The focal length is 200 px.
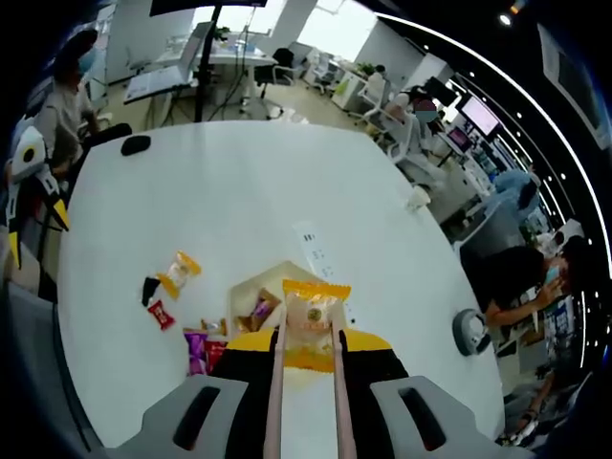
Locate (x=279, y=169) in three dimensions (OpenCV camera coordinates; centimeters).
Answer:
(-7.9, -17.8, 51.7)

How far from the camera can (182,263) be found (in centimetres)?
29.0

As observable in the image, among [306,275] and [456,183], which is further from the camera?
[456,183]

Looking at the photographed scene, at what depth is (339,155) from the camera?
2.217 ft

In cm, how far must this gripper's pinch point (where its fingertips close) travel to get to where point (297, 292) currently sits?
2.7

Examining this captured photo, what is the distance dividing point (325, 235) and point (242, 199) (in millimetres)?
202

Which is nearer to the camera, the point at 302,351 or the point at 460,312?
the point at 302,351

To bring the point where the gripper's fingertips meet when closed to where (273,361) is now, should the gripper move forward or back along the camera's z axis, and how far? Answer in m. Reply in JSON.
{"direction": "back", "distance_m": 0.057}

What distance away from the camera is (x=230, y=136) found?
20.75 inches

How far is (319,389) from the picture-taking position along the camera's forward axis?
0.274 m

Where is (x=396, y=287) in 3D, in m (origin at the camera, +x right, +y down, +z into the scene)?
(0.214, 0.126, 0.455)

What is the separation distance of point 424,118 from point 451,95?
6.223 feet

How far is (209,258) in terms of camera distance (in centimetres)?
32.9

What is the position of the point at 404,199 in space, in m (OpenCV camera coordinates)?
(0.359, -0.139, 0.694)

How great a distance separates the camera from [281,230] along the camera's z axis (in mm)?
418

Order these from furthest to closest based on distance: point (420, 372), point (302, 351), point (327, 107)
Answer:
1. point (327, 107)
2. point (420, 372)
3. point (302, 351)

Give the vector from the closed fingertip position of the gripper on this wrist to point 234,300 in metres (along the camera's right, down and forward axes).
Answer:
(-0.133, 0.050, 0.176)

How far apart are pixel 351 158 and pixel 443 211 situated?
1993 mm

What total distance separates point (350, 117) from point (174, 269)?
3.706 m

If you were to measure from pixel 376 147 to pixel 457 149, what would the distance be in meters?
1.789

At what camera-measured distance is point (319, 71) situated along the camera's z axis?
10.071 feet

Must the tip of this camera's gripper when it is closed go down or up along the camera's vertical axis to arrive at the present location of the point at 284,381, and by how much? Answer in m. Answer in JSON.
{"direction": "down", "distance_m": 0.173}

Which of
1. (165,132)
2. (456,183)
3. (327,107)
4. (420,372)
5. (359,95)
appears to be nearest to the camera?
(420,372)

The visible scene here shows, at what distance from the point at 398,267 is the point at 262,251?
347mm

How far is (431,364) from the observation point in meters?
0.368

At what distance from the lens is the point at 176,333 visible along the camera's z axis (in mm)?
241

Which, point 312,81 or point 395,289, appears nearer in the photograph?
point 395,289
